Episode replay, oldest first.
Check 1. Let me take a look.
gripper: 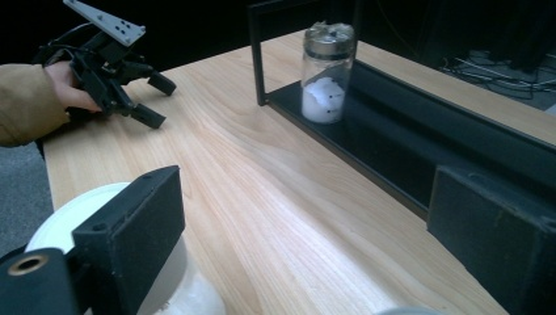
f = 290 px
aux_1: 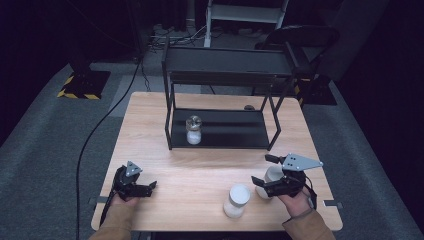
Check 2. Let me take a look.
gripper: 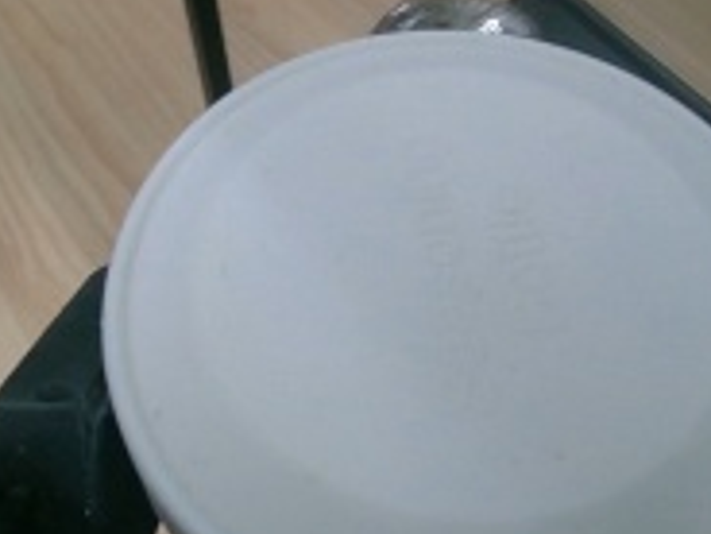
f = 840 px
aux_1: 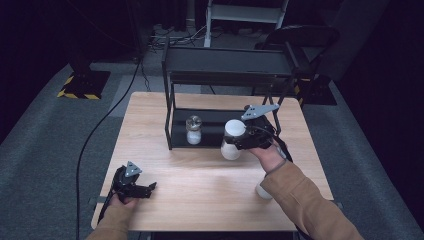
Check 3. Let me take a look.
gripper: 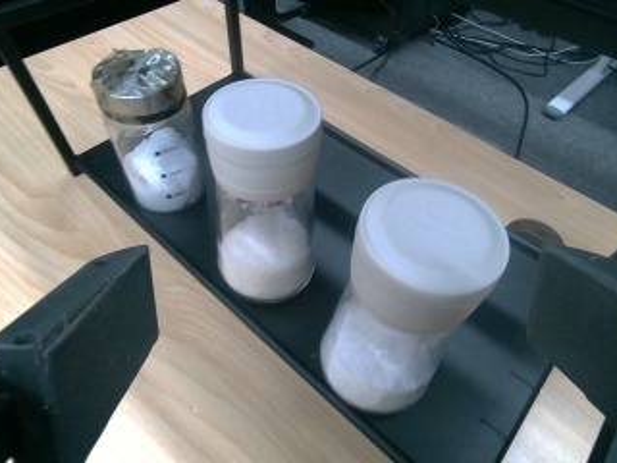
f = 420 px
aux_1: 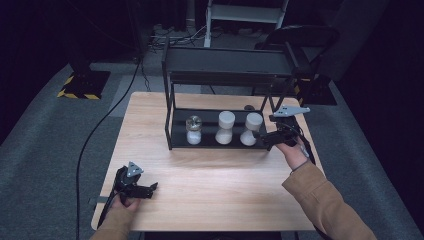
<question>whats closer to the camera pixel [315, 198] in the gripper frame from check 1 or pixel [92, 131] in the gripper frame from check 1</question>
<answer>pixel [315, 198] in the gripper frame from check 1</answer>
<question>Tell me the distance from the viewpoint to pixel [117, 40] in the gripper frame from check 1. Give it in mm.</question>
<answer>441</answer>
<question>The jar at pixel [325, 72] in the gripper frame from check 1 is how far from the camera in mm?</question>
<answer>375</answer>
